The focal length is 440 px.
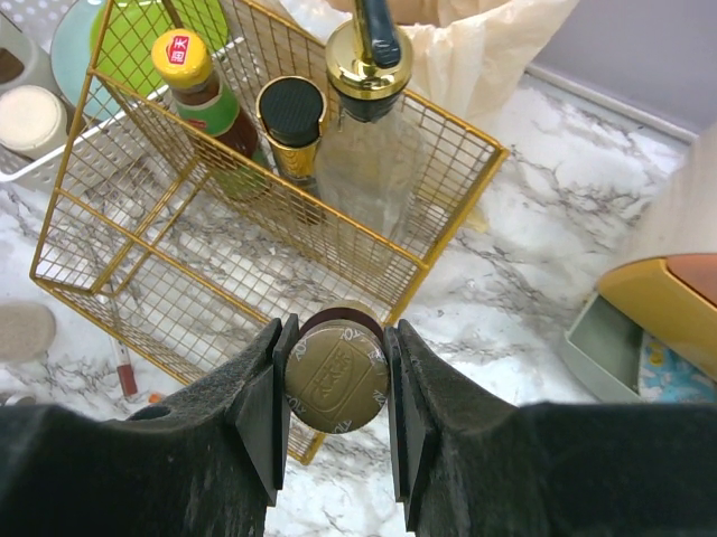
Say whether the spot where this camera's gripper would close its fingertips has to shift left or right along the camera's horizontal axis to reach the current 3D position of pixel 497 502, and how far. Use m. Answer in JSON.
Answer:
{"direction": "right", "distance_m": 0.020}

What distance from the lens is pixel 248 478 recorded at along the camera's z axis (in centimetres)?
8.3

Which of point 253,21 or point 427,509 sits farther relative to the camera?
point 253,21

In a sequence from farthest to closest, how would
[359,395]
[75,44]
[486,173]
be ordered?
1. [75,44]
2. [486,173]
3. [359,395]

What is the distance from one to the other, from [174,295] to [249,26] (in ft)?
0.93

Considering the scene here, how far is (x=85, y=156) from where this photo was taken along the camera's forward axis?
16.62 inches

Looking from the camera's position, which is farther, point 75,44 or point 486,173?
point 75,44

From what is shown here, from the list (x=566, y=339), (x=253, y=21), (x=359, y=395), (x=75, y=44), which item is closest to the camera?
(x=359, y=395)

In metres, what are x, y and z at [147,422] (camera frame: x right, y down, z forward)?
(-0.031, 0.022, 0.062)

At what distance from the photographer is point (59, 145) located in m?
0.41

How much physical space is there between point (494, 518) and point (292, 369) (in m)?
0.07

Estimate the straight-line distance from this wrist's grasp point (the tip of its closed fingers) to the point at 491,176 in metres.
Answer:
0.14

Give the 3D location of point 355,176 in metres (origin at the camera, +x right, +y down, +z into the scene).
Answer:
(-0.003, -0.053, 0.242)

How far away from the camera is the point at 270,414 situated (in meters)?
0.10

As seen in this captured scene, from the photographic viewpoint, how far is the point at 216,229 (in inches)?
18.40

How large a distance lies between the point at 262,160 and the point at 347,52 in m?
0.22

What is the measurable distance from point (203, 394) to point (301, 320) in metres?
0.37

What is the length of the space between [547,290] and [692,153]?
6.81 inches

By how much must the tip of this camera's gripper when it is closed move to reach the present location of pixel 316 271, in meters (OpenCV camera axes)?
(-0.042, -0.020, 0.311)

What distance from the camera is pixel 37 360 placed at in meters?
0.44

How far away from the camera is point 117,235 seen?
0.47 metres

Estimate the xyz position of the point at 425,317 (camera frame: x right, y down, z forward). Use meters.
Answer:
(0.065, 0.047, 0.451)

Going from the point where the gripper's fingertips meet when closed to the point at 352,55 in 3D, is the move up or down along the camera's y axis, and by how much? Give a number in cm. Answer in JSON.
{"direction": "up", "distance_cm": 10.3}

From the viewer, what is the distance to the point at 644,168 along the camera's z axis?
0.48m

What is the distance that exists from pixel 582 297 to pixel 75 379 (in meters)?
0.52

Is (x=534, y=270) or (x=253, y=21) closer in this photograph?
(x=253, y=21)

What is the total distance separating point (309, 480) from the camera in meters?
0.42
